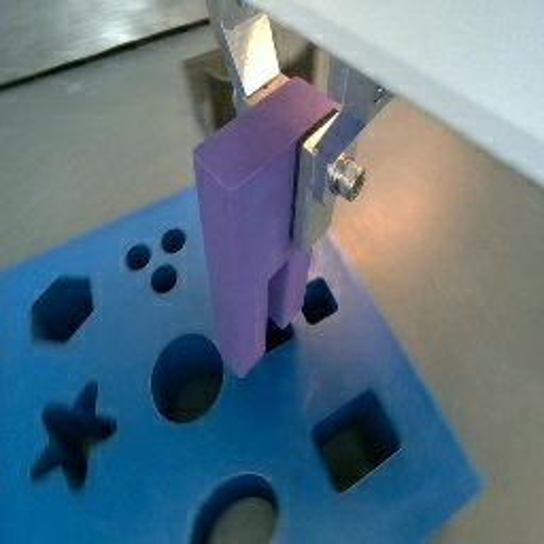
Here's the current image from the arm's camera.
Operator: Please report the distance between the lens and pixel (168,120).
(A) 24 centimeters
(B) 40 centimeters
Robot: (B) 40 centimeters
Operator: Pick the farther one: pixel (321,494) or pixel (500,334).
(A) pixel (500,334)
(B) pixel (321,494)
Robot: (A) pixel (500,334)
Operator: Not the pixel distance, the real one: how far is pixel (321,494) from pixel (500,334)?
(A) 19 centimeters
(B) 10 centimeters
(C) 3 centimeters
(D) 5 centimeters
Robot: (A) 19 centimeters
